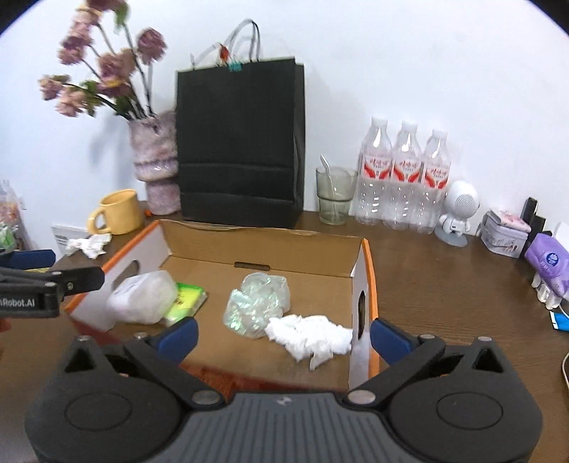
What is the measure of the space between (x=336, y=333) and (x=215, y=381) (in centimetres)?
13.8

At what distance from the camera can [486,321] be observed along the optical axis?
0.307 meters

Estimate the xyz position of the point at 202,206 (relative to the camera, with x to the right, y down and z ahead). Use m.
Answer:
(-0.178, -0.107, 0.539)

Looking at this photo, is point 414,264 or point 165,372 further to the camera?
point 414,264

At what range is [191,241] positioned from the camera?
0.414m

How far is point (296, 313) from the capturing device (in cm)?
33.7

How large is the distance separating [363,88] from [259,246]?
15.07 inches

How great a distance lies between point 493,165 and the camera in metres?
0.437

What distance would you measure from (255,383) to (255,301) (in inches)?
4.32

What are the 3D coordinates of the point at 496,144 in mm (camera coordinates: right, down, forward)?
(468, -249, 409)

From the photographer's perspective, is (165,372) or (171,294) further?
(171,294)

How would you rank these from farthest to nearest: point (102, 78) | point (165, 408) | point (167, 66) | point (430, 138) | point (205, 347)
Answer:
point (167, 66) → point (430, 138) → point (102, 78) → point (205, 347) → point (165, 408)

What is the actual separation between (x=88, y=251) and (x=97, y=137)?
18.49 inches

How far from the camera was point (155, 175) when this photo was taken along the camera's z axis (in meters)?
0.519

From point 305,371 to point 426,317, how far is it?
18.9cm

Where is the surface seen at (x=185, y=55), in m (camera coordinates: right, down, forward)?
(-0.238, -0.477, 0.461)

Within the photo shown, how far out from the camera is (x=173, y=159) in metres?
0.527

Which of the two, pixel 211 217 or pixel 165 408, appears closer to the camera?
pixel 165 408

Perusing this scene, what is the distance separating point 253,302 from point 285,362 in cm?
7.6

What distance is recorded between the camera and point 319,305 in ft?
1.145

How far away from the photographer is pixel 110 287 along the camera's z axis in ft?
0.975

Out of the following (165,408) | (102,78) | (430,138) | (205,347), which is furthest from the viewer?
(430,138)

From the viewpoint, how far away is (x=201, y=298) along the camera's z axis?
335 mm
